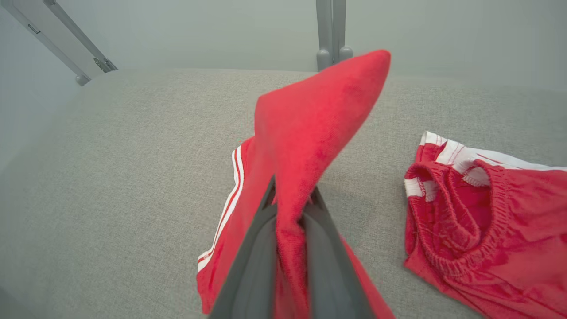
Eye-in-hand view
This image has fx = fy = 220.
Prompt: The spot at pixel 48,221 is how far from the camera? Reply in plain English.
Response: About 28.9 cm from the camera.

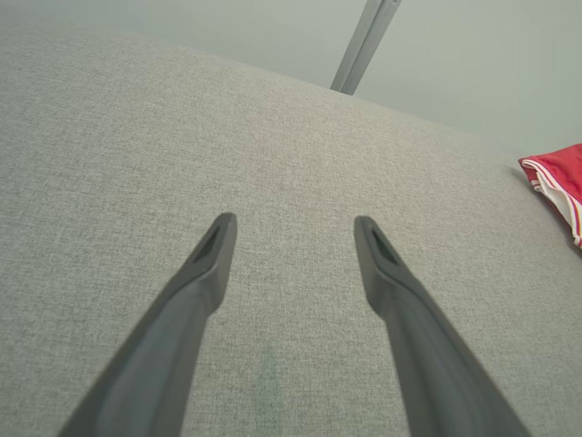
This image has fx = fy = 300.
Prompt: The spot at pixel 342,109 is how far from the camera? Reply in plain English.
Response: About 35.7 cm from the camera.

